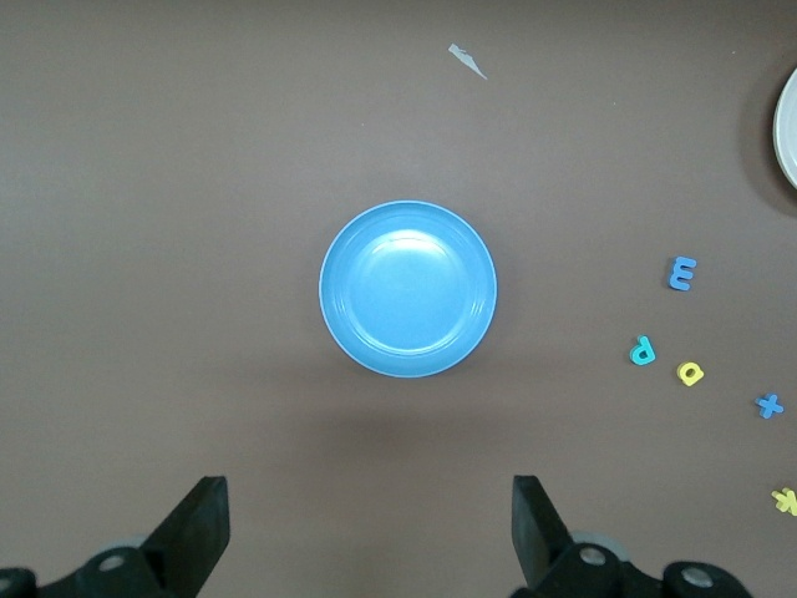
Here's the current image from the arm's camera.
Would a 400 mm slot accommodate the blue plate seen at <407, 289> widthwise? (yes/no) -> yes
